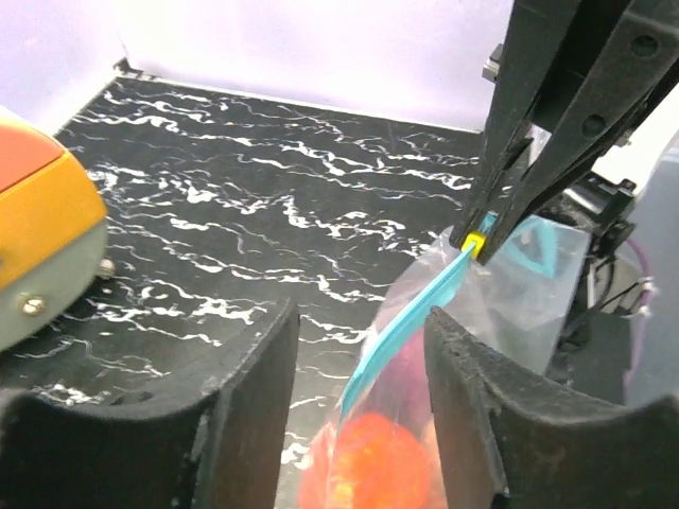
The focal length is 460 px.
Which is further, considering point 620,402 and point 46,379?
point 46,379

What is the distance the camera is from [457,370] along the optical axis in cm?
9.2

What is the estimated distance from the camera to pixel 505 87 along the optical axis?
6.97 inches

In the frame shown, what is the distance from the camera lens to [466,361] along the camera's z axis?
3.73 inches

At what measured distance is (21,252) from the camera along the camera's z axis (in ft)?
1.431

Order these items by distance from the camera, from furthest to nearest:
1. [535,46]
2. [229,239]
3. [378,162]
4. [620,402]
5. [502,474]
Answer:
[378,162] > [229,239] > [620,402] > [535,46] > [502,474]

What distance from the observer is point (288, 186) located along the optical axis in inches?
25.39

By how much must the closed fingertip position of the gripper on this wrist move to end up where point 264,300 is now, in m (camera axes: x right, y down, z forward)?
(-0.091, 0.033, 0.383)

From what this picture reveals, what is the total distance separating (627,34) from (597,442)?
149mm

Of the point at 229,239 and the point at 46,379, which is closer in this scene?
the point at 46,379

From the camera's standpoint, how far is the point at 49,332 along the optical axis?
20.38 inches

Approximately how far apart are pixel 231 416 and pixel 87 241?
18.88 inches

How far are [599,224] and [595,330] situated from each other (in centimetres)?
13.6

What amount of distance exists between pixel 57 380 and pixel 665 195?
2.556 feet

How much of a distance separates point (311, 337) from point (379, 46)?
46.0 cm

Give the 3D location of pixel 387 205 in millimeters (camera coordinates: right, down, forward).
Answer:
(66, -66, 615)

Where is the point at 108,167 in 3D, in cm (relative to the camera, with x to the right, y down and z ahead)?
(-33.6, -12.8, 68.8)

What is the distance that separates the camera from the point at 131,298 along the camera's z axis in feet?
1.774

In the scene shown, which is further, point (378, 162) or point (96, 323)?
point (378, 162)

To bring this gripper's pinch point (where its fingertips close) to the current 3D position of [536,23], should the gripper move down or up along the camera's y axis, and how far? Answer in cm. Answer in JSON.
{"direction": "up", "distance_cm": 10.1}

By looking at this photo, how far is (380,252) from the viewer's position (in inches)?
22.26

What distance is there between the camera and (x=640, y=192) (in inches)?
16.06

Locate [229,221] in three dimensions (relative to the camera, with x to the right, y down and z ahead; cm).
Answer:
(-14.2, -4.4, 60.9)

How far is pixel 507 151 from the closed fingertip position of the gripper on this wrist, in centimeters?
10.0

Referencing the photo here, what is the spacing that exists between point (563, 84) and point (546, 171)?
35mm

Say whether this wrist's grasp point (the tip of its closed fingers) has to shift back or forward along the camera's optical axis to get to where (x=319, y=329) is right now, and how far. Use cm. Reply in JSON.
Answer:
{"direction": "forward", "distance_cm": 35.5}

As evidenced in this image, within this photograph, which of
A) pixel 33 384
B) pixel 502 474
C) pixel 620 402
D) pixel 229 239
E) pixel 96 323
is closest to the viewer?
pixel 502 474
